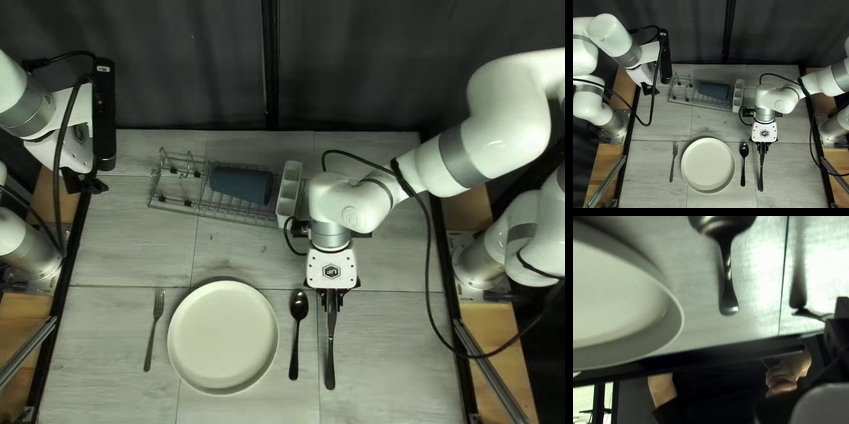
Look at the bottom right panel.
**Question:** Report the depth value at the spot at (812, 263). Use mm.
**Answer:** 241 mm or so.

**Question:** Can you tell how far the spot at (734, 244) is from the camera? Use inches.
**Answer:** 8.3 in from the camera.

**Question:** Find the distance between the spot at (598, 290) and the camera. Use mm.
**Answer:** The spot at (598, 290) sits about 252 mm away.

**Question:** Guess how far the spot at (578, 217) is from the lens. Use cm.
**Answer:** The depth is 18.1 cm.

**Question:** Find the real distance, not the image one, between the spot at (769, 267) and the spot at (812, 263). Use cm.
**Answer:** 3.9 cm

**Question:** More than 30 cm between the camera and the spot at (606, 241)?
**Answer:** No

